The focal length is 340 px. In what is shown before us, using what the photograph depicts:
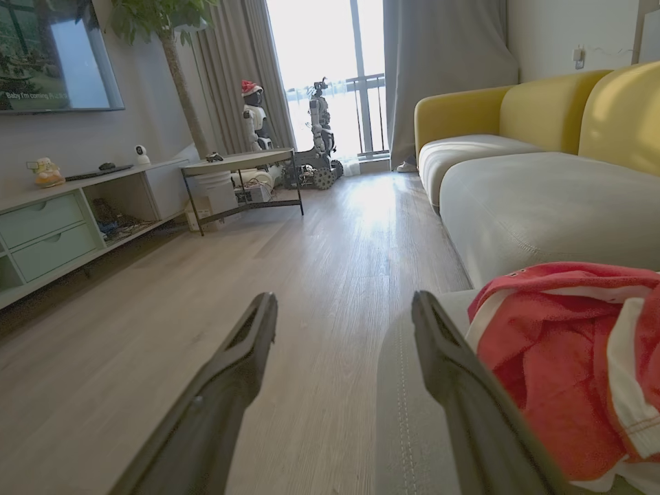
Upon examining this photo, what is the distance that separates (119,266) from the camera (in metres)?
2.050

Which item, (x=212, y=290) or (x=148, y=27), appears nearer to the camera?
(x=212, y=290)

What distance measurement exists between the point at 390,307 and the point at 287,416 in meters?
0.498

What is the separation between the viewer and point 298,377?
0.898 metres

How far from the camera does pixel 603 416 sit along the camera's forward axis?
0.632ft

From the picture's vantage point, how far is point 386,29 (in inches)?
127.07

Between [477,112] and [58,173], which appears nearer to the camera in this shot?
[58,173]

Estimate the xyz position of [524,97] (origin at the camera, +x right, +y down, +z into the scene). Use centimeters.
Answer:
(115.5, -88.6, 196.7)

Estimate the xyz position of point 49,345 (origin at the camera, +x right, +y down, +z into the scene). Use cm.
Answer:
(-104.6, 36.6, 128.5)

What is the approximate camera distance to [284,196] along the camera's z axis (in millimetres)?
3181

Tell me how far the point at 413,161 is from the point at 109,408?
9.959 ft

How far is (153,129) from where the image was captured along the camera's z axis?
2.686m

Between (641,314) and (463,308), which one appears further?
(463,308)

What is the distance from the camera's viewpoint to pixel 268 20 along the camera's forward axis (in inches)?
131.55

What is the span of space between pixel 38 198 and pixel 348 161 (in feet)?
9.173

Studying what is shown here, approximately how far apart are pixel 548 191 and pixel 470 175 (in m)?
0.404

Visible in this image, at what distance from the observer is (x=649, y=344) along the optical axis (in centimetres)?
19.1
